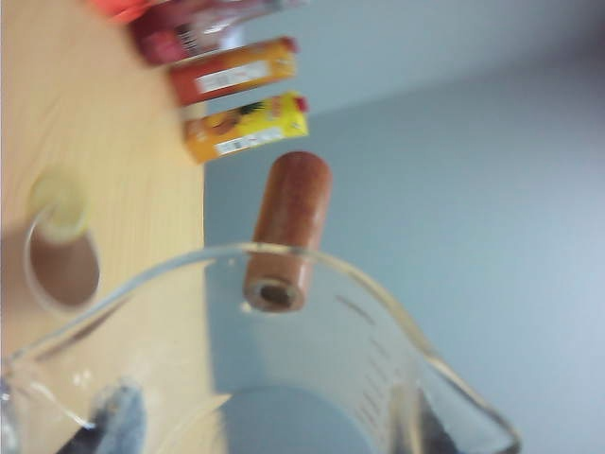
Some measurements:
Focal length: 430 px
please estimate depth for point 547,163
Report lengths in metres.
=> 1.87 m
How far away does point 440,66 sit from the point where this was shot, in metres?
=> 2.29 m
Guess how far point 354,192 is from the lens. Report lengths in metres.
=> 2.04 m
How far into the scene is point 222,53, counting from the camera, in metres?
=> 0.81 m
